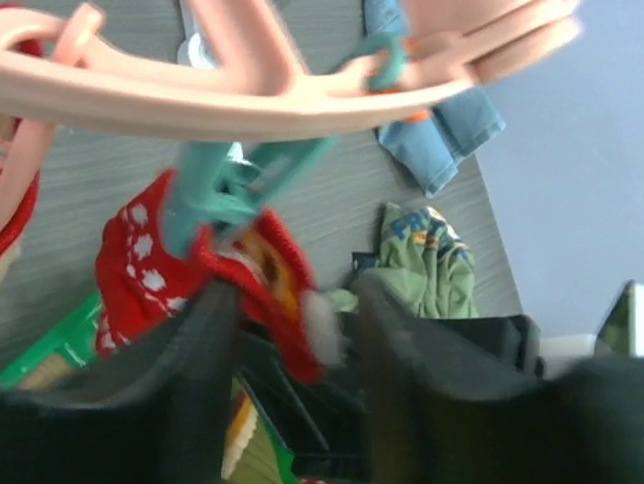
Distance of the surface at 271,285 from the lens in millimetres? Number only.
187
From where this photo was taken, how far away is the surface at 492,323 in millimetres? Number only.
203
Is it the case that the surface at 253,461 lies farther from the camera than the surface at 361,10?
no
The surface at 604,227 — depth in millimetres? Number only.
757
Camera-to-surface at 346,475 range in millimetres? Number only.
212
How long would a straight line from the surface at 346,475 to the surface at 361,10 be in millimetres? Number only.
644
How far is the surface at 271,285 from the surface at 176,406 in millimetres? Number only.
114
